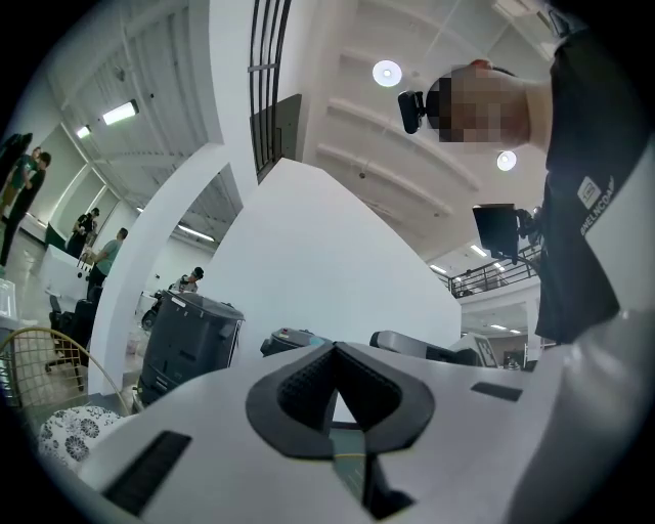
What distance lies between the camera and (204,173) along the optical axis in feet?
3.706

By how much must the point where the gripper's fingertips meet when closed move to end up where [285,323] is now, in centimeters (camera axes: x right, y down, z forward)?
(-48.1, 58.7, 144.3)

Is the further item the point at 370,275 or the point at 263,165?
the point at 263,165

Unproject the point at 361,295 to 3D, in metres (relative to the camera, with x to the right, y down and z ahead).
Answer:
(0.408, 0.394, 1.897)

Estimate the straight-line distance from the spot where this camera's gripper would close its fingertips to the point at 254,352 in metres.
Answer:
1.686

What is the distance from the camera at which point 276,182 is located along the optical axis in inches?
96.75

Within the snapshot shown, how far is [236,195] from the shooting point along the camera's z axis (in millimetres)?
1996

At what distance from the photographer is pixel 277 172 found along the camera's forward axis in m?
2.597

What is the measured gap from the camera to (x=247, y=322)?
4.783 feet

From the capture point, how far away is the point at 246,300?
1.559m

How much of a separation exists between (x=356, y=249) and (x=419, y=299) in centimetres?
121.5

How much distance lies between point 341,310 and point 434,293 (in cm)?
167.0

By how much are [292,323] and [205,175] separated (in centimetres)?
177.9

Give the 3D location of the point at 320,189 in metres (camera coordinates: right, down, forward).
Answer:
(-0.151, -1.323, 2.586)

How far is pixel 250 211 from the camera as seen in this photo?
6.855ft

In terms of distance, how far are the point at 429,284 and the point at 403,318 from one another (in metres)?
0.861

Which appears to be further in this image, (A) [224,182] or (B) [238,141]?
(A) [224,182]

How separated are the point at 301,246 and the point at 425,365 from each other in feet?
6.498

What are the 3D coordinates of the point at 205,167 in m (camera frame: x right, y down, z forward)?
(-1.202, -0.940, 1.110)

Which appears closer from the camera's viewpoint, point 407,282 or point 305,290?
point 305,290

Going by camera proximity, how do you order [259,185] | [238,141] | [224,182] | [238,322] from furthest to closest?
[259,185]
[224,182]
[238,141]
[238,322]

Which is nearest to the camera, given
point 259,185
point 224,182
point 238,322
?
point 238,322

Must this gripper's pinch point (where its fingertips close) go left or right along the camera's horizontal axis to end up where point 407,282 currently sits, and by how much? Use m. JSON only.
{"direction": "right", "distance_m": 1.171}

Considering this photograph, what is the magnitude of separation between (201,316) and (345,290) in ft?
4.857

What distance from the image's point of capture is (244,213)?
2.055 metres

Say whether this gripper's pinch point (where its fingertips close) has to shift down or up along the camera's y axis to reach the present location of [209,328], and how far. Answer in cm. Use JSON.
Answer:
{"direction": "down", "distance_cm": 36.3}

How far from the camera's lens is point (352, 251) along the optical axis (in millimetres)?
2137
